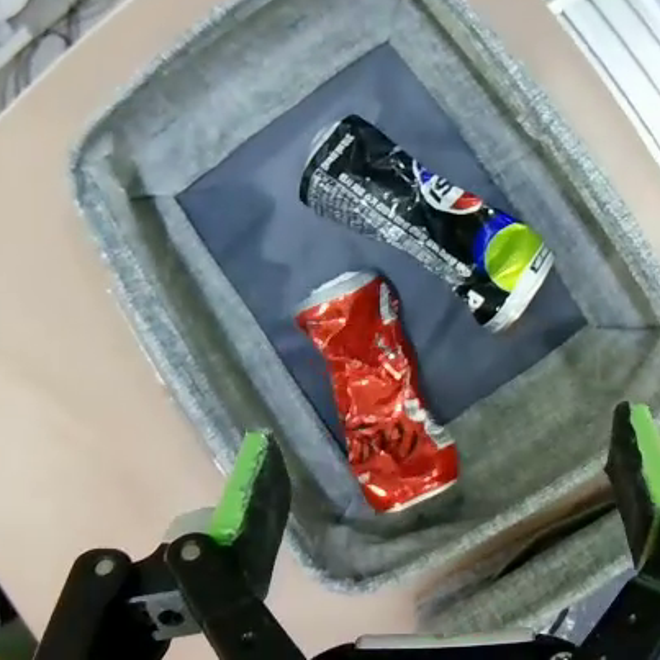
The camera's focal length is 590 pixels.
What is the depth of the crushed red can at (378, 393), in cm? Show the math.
Physical size ≈ 12.2 cm
Edge pixels: (333, 280), (421, 500)
Size in pixels = √((421 − 333)² + (500 − 280)²) = 237 px
Depth = focal length × physical size ÷ size in pixels = 590 × 12.2 ÷ 237 = 30.4 cm
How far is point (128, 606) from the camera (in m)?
0.093
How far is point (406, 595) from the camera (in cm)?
34.2
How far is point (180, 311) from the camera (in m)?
0.313
